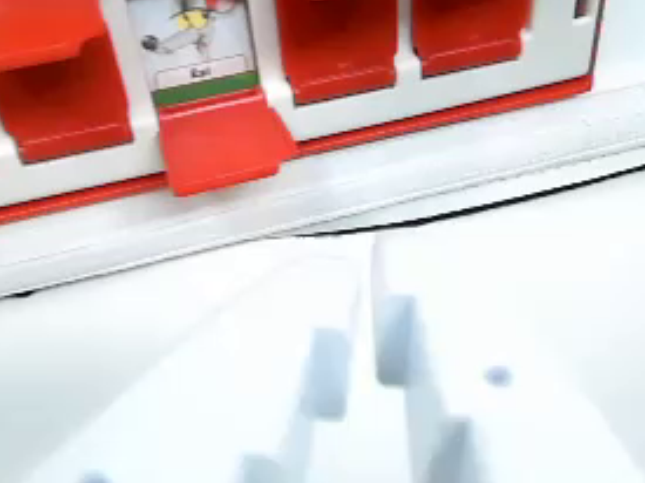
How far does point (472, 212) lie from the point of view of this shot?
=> Close to 22.9 cm.
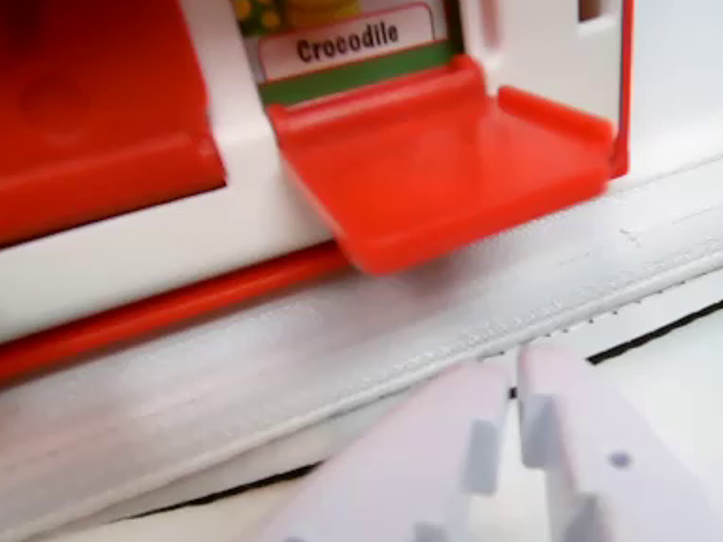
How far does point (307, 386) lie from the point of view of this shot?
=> Close to 8.9 cm.
